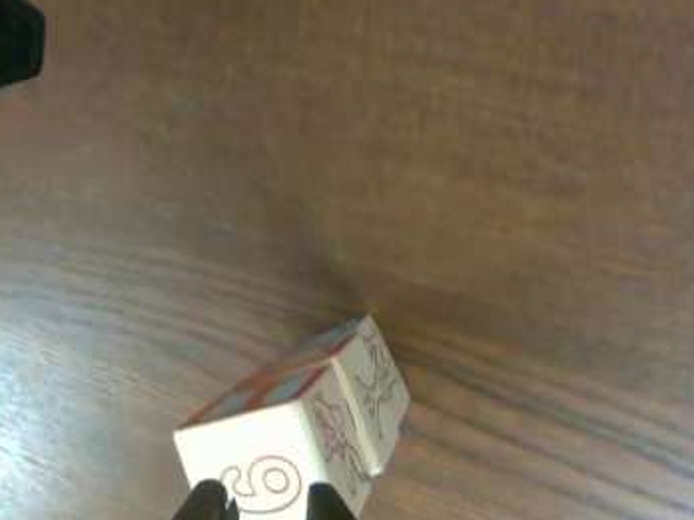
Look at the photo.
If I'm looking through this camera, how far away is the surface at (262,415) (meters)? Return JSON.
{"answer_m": 0.125}
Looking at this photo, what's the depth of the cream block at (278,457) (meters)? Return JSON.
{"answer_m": 0.124}
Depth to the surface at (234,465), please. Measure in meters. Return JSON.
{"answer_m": 0.125}
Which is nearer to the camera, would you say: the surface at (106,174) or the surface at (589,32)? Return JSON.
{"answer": "surface at (589,32)"}
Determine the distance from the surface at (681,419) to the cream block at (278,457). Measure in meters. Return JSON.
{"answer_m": 0.130}
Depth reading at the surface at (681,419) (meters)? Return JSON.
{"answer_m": 0.196}
